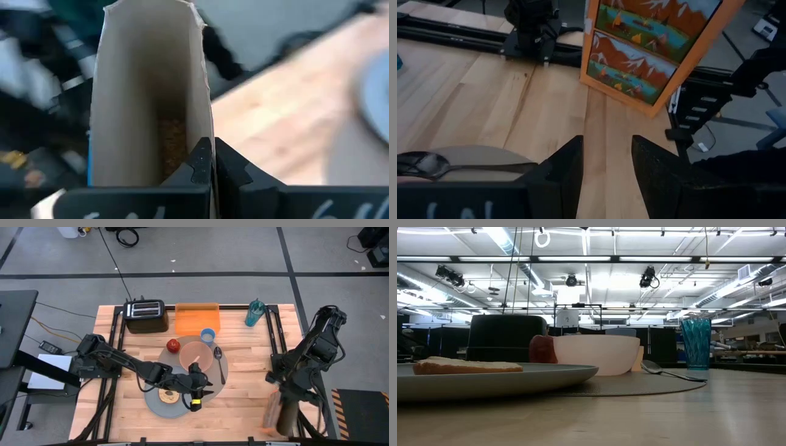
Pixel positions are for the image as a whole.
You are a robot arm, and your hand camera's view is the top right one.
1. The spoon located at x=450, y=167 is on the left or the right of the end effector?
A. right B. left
B.
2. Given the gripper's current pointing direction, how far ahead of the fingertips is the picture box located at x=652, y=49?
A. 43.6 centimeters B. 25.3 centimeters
B.
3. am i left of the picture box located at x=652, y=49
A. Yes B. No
A.
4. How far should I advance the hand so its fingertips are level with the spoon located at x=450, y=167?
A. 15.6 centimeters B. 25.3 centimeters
A.
